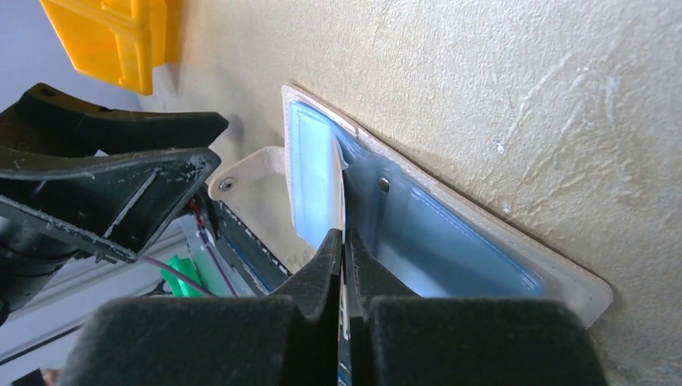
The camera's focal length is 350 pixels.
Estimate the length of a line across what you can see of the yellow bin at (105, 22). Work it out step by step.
Real size ≈ 9.6 cm
Edge pixels: (64, 47), (165, 47)
Size in the image = 165 − 64 = 101 px
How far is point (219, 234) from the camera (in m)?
0.47
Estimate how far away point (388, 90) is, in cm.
12.6
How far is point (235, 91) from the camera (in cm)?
24.4
